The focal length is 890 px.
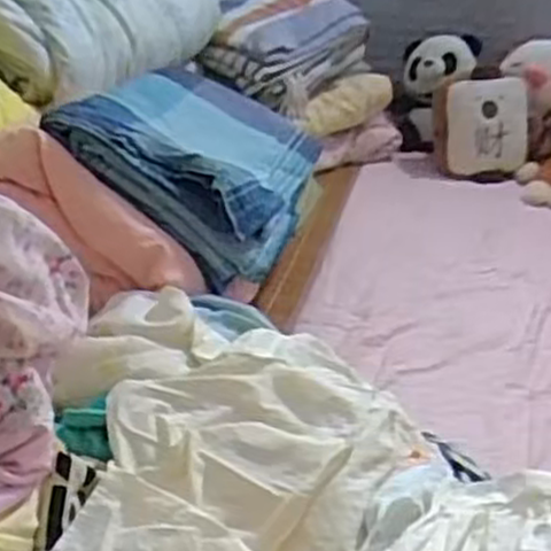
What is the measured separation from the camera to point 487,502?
69.5 centimetres

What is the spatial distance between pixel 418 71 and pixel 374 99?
17.9cm

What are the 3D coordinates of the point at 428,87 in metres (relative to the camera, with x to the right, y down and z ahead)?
(0.310, -0.383, 1.865)

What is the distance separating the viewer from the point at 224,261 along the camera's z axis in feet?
3.19

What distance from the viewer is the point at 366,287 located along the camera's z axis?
4.111 feet

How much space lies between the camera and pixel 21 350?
0.61 meters

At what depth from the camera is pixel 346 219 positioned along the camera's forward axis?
143.6cm

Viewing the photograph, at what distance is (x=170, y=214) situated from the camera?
0.94 meters

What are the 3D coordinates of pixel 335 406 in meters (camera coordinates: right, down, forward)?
(0.050, 0.111, 0.760)

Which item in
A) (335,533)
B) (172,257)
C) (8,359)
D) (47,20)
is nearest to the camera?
(8,359)

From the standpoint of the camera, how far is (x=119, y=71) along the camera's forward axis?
1253 mm

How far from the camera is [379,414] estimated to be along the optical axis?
77.1cm

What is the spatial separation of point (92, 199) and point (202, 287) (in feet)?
0.49

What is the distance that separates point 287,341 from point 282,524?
0.22 m

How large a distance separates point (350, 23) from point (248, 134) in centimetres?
57.0

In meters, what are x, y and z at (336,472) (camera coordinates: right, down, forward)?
(0.047, 0.152, 0.694)

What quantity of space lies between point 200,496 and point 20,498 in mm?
144

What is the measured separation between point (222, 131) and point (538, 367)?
495 mm

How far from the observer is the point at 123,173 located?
94.0cm

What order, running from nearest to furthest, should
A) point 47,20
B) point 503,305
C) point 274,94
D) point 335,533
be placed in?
1. point 335,533
2. point 47,20
3. point 503,305
4. point 274,94

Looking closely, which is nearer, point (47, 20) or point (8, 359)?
point (8, 359)

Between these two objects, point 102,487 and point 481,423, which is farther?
point 481,423

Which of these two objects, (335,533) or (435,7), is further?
(435,7)
